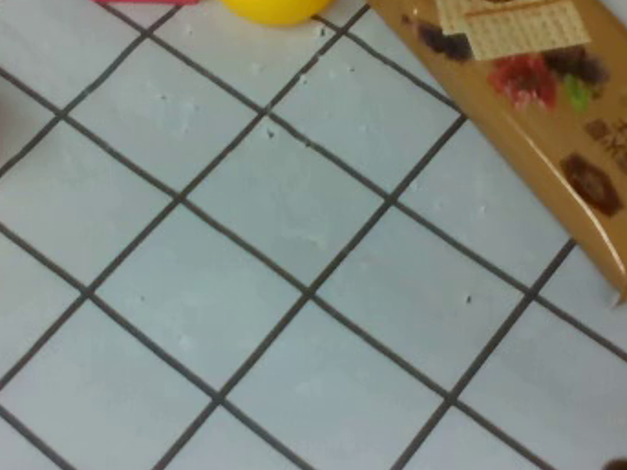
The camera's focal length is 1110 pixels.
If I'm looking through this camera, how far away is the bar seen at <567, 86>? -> 331 millimetres
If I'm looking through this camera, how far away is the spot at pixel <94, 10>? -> 356 millimetres
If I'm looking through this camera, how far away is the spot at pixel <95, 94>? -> 340 millimetres
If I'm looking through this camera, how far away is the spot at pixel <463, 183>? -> 332 millimetres
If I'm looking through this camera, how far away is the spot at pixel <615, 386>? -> 305 millimetres
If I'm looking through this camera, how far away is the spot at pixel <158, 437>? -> 289 millimetres
